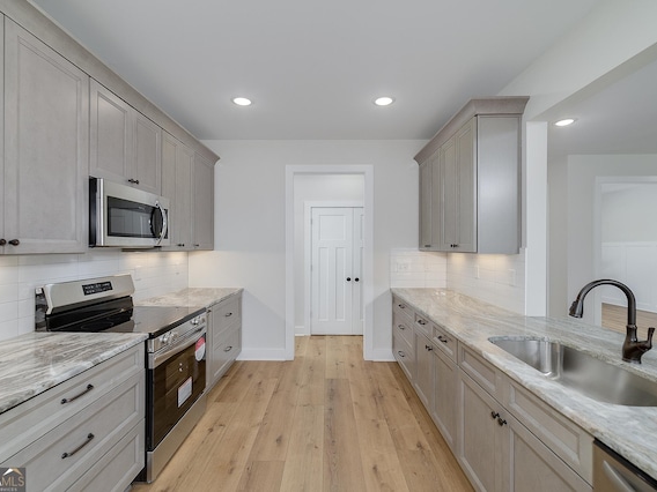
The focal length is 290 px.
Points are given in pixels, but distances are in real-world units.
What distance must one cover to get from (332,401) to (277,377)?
0.77 metres

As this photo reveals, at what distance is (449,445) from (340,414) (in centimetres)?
90

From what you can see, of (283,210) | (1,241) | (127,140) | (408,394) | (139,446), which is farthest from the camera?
(283,210)

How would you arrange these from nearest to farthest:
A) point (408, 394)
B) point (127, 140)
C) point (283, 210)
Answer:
point (127, 140), point (408, 394), point (283, 210)

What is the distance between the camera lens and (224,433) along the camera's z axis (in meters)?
2.22

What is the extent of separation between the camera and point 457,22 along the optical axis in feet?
5.47

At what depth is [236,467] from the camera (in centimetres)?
188

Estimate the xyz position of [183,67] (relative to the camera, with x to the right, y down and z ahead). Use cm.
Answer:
(-106, -130, 209)

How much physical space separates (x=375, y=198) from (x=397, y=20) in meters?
2.09

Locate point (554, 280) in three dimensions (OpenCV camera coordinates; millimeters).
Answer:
(3058, 461, 4003)

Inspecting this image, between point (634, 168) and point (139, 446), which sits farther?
point (634, 168)

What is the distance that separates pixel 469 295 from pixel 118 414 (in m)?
2.98

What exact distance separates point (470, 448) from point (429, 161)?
2.59 meters

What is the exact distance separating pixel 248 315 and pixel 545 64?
3.62 meters

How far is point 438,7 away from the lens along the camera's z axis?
5.11 feet

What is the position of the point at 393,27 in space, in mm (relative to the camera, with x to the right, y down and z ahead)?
(377, -1277, 1699)

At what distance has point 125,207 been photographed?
1873 mm

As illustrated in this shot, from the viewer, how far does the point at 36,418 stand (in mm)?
1031

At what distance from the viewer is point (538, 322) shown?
203cm

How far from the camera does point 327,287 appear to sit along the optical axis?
187 inches

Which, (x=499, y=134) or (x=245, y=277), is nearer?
(x=499, y=134)

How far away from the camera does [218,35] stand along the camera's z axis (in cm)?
176

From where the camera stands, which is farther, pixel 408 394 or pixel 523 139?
pixel 408 394
